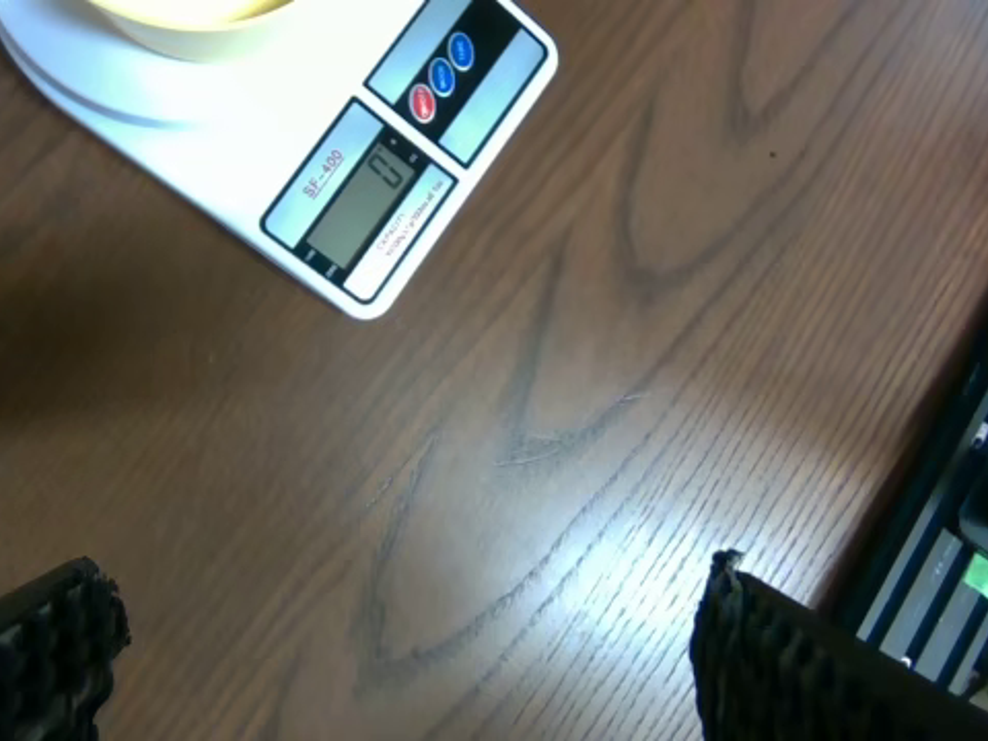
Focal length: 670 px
Q1. lateral offset of the scale at 330,136 from the end effector's fingertips. Report lengths in mm.
A1. Left by 34 millimetres.

Q2. How far apart sideways are the gripper tips and the display at 379,182, and in what direction, in mm?
A2. Left by 14 millimetres.

Q3. To have my jaws aim straight at the scale at 330,136, which way in my camera view: up or down?
A3. Up.

Q4. Relative to the claw's center line in the wrist camera, how far up or down is the display at 379,182, in mm?
A4. Up by 21 millimetres.

Q5. how much further forward from fingertips to the display at 379,182
Report lengths in mm.
A5. 212 millimetres.

